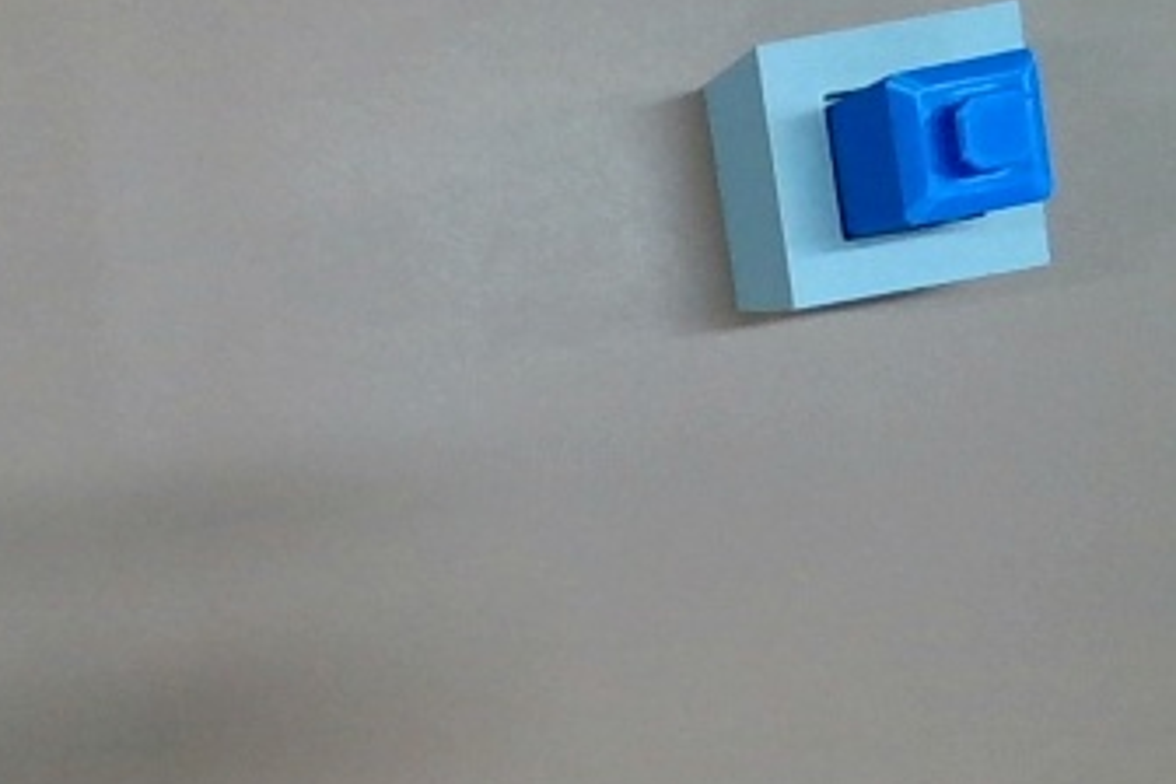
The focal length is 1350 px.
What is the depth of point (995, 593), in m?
0.55
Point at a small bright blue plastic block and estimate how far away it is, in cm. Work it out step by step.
Location: (939, 145)
Edges: (834, 166), (1040, 125)
Span in the image = sqrt((1040 - 834)^2 + (166 - 125)^2) = 210 px
Actual span: about 6.5 cm
Distance from the camera = focal length * actual span / span in the image = 1350 * 6.5 / 210 = 41.8 cm
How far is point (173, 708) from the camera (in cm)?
55.2
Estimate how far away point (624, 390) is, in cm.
54.3
